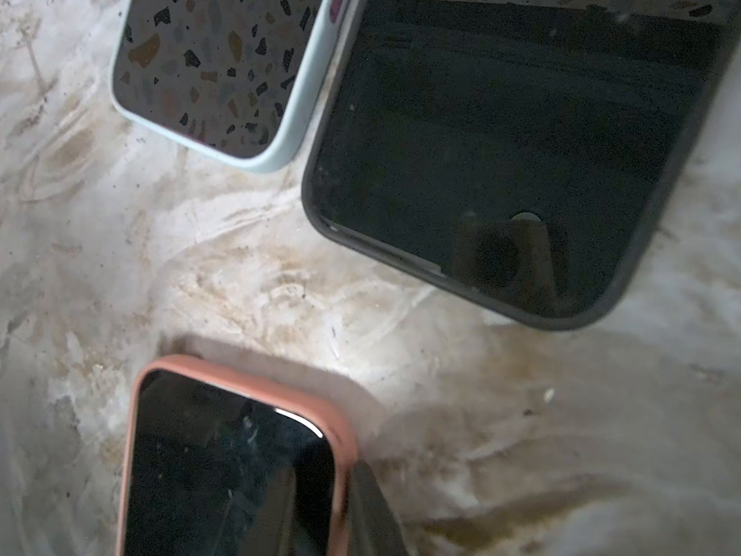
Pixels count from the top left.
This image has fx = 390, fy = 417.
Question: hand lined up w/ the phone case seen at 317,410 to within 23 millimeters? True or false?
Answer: true

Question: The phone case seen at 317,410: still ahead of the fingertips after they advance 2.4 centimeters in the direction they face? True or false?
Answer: false

